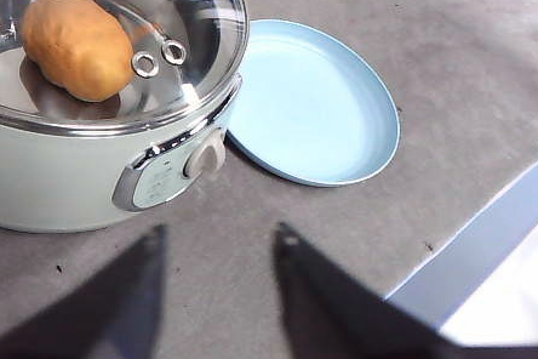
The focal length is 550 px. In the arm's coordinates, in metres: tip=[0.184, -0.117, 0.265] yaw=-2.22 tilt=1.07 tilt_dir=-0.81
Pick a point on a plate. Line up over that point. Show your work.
Plate: at (315, 114)
Spot straight below the gripper: below the image
Error right in the image ≈ 0.169 m
Error up in the image ≈ 0.293 m
Image right, in the arm's axes = (cos(yaw), sin(yaw)) = (cos(-2.22), sin(-2.22)) = (-0.605, -0.797)
Image up, in the arm's axes = (-sin(yaw), cos(yaw)) = (0.797, -0.605)
Move = error right * image right + error up * image up = 0.169 * (-0.605, -0.797) + 0.293 * (0.797, -0.605) = (0.131, -0.312) m
New position = tip + move = (0.184, -0.117) + (0.131, -0.312) = (0.315, -0.429) m
Length of the move = sqrt(0.131^2 + (-0.312)^2) = 0.338 m
Lined up already (within 0.02 m)? 0.338 >= 0.02, so no
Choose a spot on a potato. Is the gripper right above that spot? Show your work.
Potato: at (79, 44)
Spot straight below the gripper: below the image
Error right in the image ≈ -0.056 m
Error up in the image ≈ 0.217 m
Image right, in the arm's axes = (cos(yaw), sin(yaw)) = (cos(-2.22), sin(-2.22)) = (-0.605, -0.797)
Image up, in the arm's axes = (-sin(yaw), cos(yaw)) = (0.797, -0.605)
Move = error right * image right + error up * image up = -0.056 * (-0.605, -0.797) + 0.217 * (0.797, -0.605) = (0.207, -0.087) m
New position = tip + move = (0.184, -0.117) + (0.207, -0.087) = (0.391, -0.204) m
Length of the move = sqrt(0.207^2 + (-0.087)^2) = 0.225 m
Lined up (within 0.02 m)? 0.225 >= 0.02, so no
